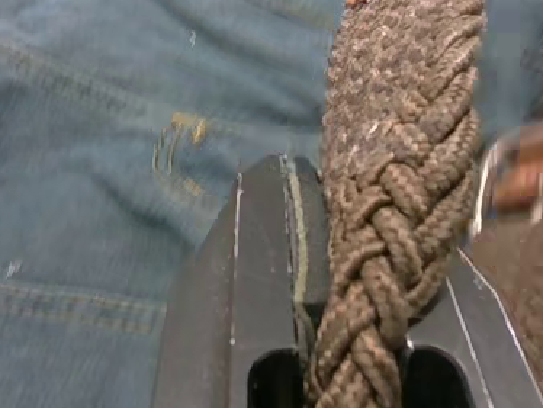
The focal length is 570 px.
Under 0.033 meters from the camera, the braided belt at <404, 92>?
no
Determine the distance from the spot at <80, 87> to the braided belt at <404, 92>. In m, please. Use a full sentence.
The straight-line distance between the spot at <80, 87> and the braided belt at <404, 92> is 0.228 meters.
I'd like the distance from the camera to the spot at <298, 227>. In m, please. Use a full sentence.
From where the picture was taken, the spot at <298, 227> is about 0.070 meters away.
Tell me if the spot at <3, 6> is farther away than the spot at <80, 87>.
yes
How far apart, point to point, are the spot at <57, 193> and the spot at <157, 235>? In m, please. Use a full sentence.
The vector from the spot at <57, 193> to the spot at <157, 235> has a length of 0.053 meters.
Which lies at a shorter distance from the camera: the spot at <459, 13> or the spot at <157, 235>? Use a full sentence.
Of the two, the spot at <459, 13> and the spot at <157, 235>, the one nearest the camera is the spot at <459, 13>.
